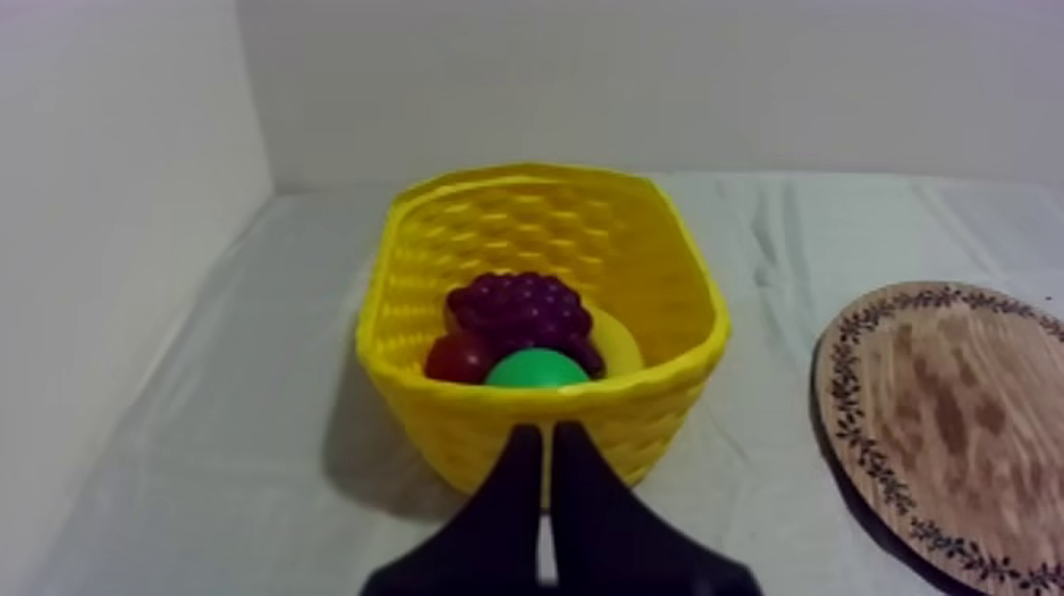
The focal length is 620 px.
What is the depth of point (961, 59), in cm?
56.9
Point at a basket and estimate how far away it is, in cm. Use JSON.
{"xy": [581, 224], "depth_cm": 45.6}
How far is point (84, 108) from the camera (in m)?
0.371
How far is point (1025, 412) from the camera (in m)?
0.338
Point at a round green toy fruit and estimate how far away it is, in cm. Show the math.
Pixel: (534, 366)
Edges: (493, 368), (581, 368)
Apparent span = 581 - 493 = 88 px
Real span ≈ 4.9 cm
Distance = focal length · real span / apparent span = 620 · 4.9 / 88 = 34.5 cm
